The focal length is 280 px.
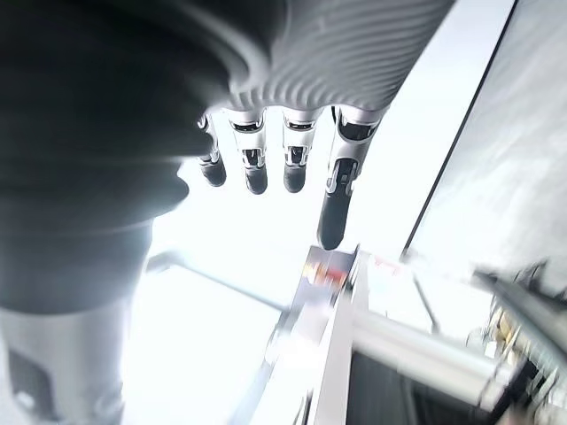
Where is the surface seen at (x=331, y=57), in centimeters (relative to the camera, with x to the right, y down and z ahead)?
(1.5, -4.1, 6.8)

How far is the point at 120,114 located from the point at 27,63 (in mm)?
12

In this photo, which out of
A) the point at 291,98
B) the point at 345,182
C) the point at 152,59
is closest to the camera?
the point at 152,59

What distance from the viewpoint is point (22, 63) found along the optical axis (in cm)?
3.7

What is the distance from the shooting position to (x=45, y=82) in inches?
1.51

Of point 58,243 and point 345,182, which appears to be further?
point 345,182

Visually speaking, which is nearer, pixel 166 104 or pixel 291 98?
pixel 166 104

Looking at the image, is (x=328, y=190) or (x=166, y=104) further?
(x=328, y=190)

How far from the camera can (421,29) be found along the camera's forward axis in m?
0.06

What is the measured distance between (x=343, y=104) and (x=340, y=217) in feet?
0.22

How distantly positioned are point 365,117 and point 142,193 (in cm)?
8.8

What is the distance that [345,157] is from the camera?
12.7 cm

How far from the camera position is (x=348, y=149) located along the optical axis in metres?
0.12

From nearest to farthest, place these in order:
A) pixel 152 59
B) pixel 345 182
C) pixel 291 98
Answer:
pixel 152 59 → pixel 291 98 → pixel 345 182

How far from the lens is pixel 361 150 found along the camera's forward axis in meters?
0.12

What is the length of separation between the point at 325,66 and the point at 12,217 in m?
0.07

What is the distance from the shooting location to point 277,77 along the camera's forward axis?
72 millimetres

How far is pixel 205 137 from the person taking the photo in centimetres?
5.8

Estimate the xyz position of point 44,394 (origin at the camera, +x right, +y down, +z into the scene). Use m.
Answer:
(-0.049, 0.037, 0.061)

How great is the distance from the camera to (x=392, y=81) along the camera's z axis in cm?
7.7

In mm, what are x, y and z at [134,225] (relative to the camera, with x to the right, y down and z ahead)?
(-25, 0, 52)

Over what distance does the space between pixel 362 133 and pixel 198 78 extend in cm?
8.4
